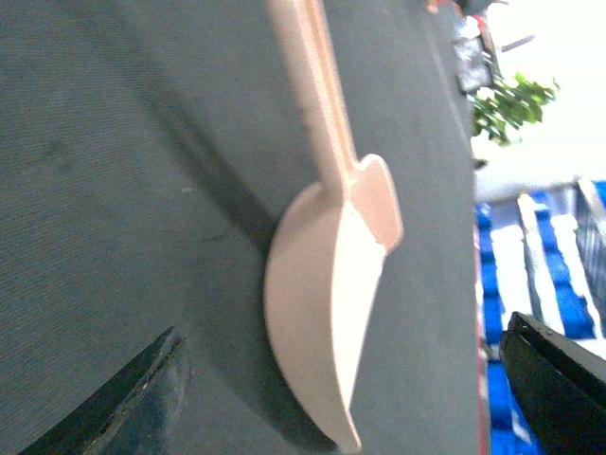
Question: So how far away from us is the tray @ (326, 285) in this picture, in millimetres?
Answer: It's about 219 millimetres away.

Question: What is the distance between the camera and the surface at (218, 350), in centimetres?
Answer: Depth: 22.4 centimetres.

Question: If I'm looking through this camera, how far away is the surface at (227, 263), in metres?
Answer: It's about 0.240 metres away.

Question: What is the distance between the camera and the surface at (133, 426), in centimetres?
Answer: 7.5 centimetres or so.

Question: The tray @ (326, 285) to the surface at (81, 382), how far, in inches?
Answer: About 5.0 inches apart.

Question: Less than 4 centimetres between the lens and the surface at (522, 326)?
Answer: no

